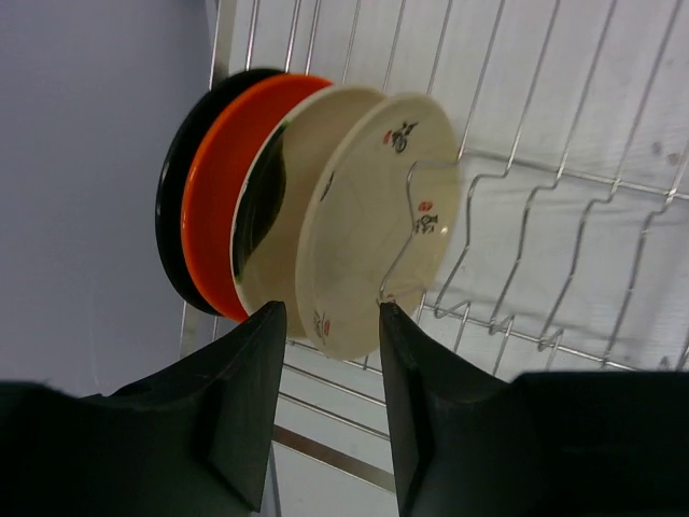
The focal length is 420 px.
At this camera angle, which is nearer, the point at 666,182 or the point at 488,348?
the point at 666,182

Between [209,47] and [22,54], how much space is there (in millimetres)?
158

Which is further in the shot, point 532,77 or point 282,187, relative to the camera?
point 532,77

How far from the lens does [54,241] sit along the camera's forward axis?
25.0cm

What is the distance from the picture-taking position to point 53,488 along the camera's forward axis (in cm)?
3.8

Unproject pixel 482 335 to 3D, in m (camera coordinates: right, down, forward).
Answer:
(0.101, 0.053, 0.313)

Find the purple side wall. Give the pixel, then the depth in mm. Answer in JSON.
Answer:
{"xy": [87, 173], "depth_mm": 268}

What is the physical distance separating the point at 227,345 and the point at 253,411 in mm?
17

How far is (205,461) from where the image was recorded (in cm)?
6.6

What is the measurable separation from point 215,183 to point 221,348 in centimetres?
12.3

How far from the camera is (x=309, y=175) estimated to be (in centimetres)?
21.8

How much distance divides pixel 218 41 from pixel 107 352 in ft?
0.848

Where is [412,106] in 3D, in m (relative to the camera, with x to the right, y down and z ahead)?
(0.034, -0.083, 0.220)

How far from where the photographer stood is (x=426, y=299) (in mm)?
322

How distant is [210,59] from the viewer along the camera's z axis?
1.186ft

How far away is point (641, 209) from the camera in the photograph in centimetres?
26.6

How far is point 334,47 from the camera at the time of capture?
31.2 centimetres
